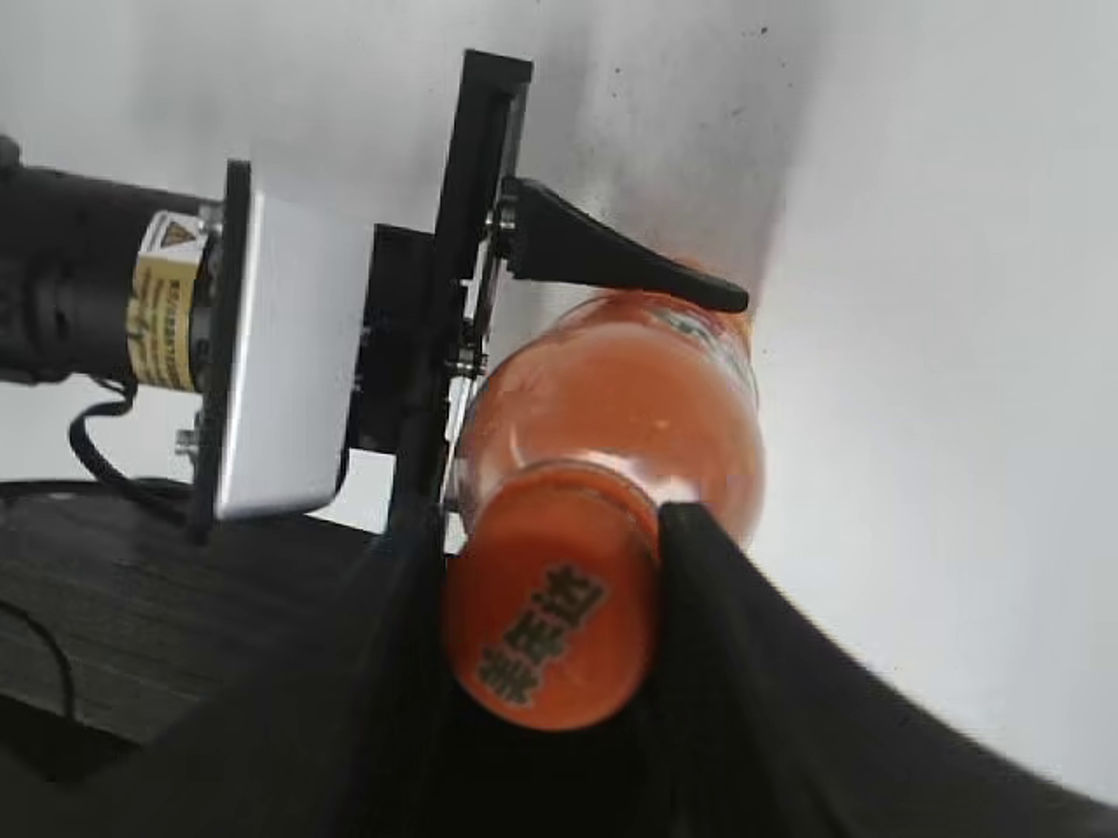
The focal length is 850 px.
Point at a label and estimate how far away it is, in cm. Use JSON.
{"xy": [172, 248], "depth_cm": 22.8}
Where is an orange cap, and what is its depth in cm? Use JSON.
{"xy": [549, 603], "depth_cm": 10.4}
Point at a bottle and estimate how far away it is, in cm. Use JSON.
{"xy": [622, 414], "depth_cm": 14.4}
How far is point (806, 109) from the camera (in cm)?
30.8
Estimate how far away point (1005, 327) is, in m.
0.31
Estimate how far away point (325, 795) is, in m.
0.06
